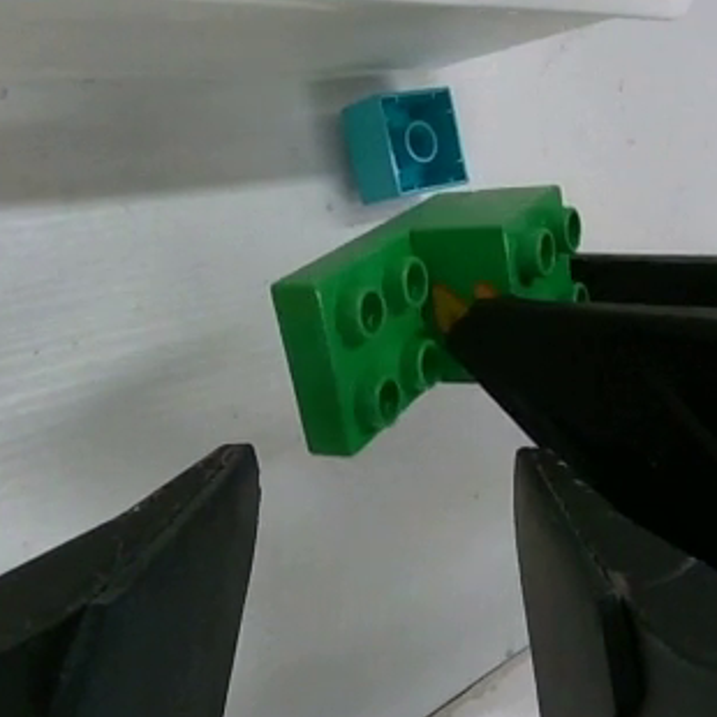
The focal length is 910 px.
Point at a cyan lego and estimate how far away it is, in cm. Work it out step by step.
Pixel: (405, 146)
Edge pixels: (351, 154), (457, 131)
Size in the image = sqrt((457 - 351)**2 + (154 - 131)**2) = 108 px
Actual size ~ 3.6 cm
Depth = focal length * actual size / size in the image = 910 * 3.6 / 108 = 30.3 cm
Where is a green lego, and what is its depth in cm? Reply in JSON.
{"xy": [359, 313], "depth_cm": 14.9}
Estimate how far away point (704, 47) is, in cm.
43.7
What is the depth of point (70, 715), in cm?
7.0
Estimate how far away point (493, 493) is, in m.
0.333
